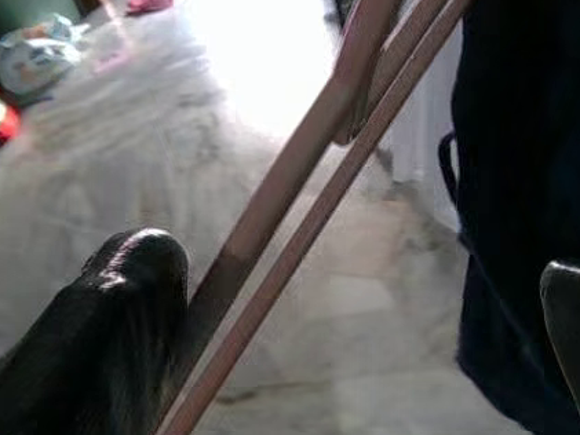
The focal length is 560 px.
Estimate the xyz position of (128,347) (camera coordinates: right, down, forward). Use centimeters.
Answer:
(-2.1, 1.7, 7.5)

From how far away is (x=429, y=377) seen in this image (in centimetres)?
89.9

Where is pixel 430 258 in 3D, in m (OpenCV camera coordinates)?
(0.275, 0.079, 1.074)

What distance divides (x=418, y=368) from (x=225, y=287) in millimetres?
878

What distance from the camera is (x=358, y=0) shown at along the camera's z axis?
102 millimetres

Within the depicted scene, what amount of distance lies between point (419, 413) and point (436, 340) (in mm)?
134

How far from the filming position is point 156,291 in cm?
8.4

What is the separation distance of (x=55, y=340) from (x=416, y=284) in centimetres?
101.5

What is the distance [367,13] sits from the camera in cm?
10.1

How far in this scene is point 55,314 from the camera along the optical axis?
0.071 metres

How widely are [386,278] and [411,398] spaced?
0.252m

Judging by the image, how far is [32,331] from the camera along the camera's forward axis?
0.226ft

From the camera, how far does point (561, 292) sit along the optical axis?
0.297 feet

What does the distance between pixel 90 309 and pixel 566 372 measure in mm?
73

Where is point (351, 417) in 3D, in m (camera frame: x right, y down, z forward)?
(0.102, 0.323, 0.891)

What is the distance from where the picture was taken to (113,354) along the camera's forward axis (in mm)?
70

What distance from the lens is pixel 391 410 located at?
2.889 feet
